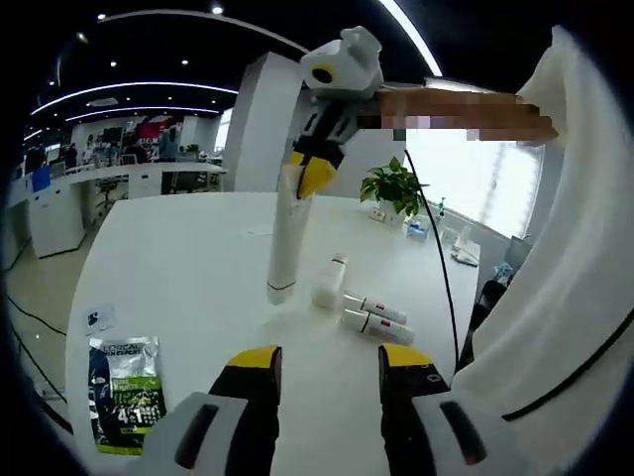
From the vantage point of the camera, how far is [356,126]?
0.633ft

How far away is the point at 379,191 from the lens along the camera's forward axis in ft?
3.708

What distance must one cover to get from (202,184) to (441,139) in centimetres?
354.0

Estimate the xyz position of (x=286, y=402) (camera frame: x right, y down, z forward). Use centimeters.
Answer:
(-4.2, 16.1, 17.9)

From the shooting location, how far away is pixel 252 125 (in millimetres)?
2190

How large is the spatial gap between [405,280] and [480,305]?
2.678 ft

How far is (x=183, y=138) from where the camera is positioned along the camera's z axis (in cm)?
435.1

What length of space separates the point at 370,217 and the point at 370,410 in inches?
41.53

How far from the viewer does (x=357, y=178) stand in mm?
2806

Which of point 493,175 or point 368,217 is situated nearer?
point 368,217

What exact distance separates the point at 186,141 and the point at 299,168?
21.746 feet

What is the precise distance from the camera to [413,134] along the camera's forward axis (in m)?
2.212

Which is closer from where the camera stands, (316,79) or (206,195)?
(316,79)

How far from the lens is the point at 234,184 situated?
8.105 feet

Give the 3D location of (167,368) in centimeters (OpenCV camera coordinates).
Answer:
(-18.1, 13.4, 15.9)

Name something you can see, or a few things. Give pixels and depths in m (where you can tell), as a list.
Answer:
- green packet (121, 382)
- white counter (179, 268): 0.334 m
- small bottle (328, 283): 0.370 m
- long white tube (284, 238): 0.234 m

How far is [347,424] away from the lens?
16.5 cm

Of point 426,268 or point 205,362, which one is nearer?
point 205,362
